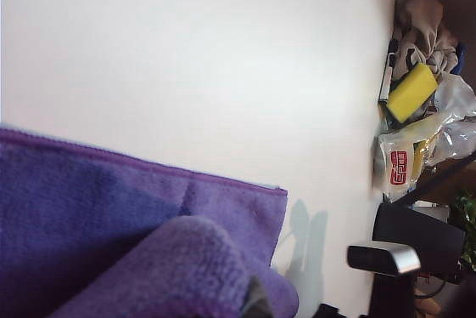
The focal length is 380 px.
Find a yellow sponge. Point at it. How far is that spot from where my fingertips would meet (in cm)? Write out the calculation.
Where the fingertips would meet: at (241, 291), depth ≈ 9.5 cm
Yellow sponge: at (411, 90), depth ≈ 74.1 cm
Forward = object depth − fingertip depth = 74.1 − 9.5 = 64.6 cm
Right of the fingertips ≈ 26.5 cm
Down from the fingertips ≈ -12.6 cm
Total distance = √(forward² + right² + down²) = √(64.6² + 26.5² + (-12.6)²) = 71.0 cm
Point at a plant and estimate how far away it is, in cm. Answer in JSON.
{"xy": [471, 224], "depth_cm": 141.4}
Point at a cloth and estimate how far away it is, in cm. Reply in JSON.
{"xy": [127, 220], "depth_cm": 19.2}
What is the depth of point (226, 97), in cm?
26.3
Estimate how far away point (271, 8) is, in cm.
30.7
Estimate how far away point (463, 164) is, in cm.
83.0
